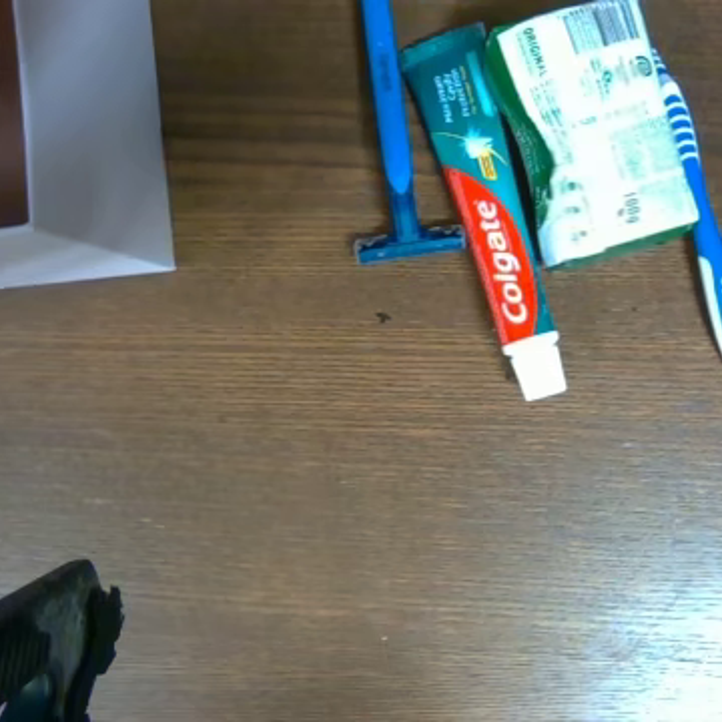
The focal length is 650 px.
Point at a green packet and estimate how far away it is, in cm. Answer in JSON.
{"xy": [570, 59], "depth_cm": 22.4}
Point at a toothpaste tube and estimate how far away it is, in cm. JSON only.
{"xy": [446, 77], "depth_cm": 24.8}
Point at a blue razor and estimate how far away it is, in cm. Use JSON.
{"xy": [414, 241], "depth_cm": 24.8}
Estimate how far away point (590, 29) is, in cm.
22.5
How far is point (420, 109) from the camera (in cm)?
25.7
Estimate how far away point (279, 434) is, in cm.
26.3
